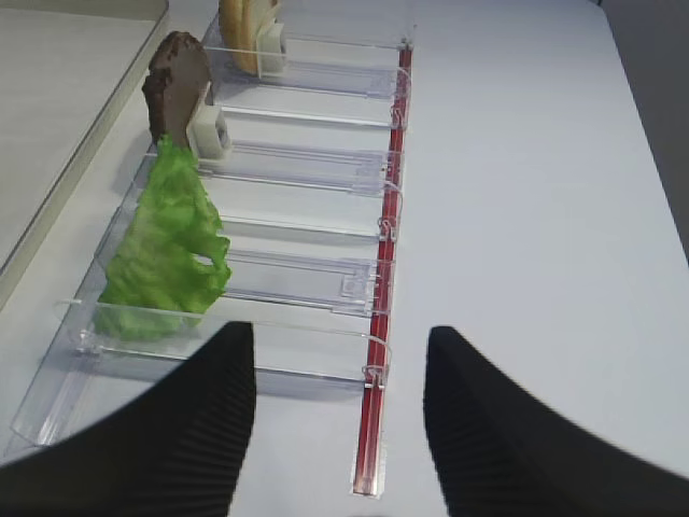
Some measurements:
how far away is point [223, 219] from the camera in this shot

36.6 cm

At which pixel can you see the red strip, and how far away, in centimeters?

[379, 322], 32.1 cm

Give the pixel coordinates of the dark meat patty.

[176, 92]

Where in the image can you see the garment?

I'd need a view that shows the garment, and this one doesn't.

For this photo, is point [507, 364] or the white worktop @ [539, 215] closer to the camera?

point [507, 364]

